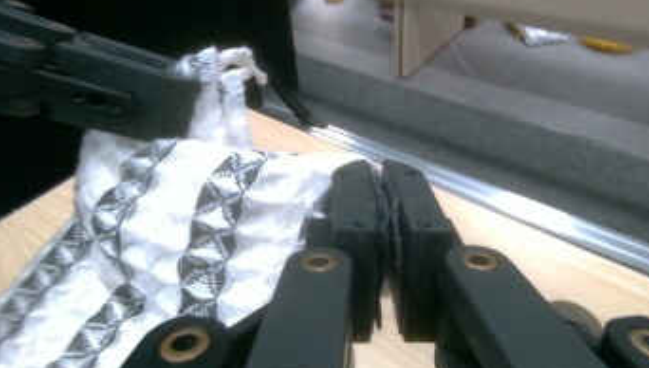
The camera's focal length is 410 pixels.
1. checking depth order, point (x=133, y=12) or point (x=492, y=2) nearer the camera?
point (x=133, y=12)
2. checking depth order, point (x=646, y=33) or point (x=632, y=103) nearer the camera?
point (x=646, y=33)
3. checking depth order, point (x=456, y=150) or point (x=319, y=54) nearer the camera?
point (x=456, y=150)
4. Say the depth of point (x=636, y=277). Report lengths in m.
0.35
5. Calculate the distance from point (x=636, y=277) to point (x=492, y=2). Report lengths in m.
1.21
